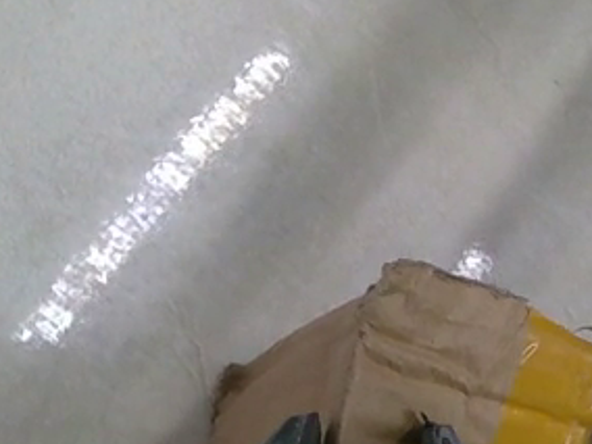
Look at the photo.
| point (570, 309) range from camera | 32 cm |
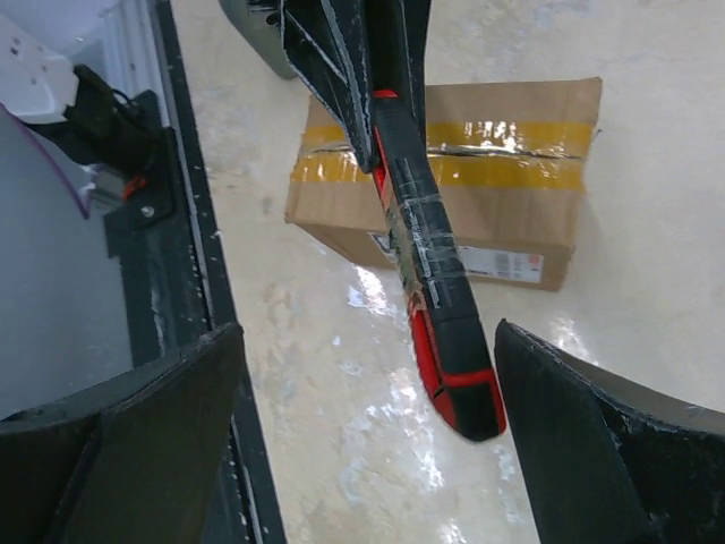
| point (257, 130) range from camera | 55 cm |
